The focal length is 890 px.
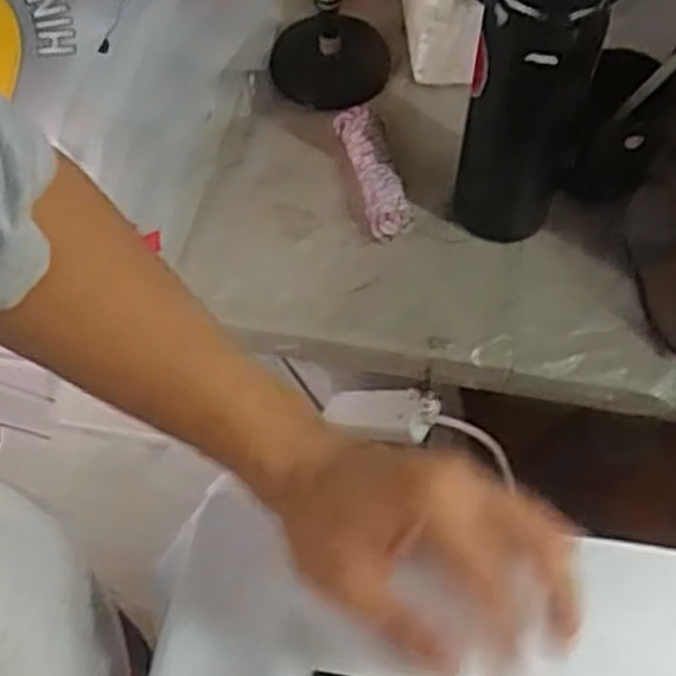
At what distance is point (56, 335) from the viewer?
1.340 feet

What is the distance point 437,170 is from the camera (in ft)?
2.678

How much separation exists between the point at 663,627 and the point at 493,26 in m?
0.376

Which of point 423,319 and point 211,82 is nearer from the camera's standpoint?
point 423,319

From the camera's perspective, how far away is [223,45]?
82.2 cm

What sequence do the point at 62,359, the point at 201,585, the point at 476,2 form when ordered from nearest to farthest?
the point at 62,359 < the point at 201,585 < the point at 476,2

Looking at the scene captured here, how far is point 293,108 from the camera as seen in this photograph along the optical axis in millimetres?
796

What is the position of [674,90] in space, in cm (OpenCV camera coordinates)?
(27.0, -19.8, 70.5)

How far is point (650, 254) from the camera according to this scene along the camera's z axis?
0.736 m

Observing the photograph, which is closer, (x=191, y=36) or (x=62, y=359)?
(x=62, y=359)

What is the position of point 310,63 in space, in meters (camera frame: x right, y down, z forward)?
(-0.025, -0.251, 0.805)

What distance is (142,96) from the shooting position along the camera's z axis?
71.9cm

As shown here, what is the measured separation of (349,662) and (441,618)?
0.241ft

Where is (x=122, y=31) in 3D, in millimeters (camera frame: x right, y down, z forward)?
(-167, -238, 683)

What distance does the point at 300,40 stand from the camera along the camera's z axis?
813 millimetres

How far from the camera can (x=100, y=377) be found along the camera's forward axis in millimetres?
418

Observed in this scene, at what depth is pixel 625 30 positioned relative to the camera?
2.565ft

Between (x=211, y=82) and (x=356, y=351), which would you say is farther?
(x=211, y=82)

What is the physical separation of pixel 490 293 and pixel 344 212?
0.139 meters

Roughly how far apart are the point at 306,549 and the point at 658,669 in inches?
7.07

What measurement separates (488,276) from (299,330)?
153 mm

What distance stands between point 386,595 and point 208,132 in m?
0.504

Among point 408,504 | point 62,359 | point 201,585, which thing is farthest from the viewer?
point 201,585
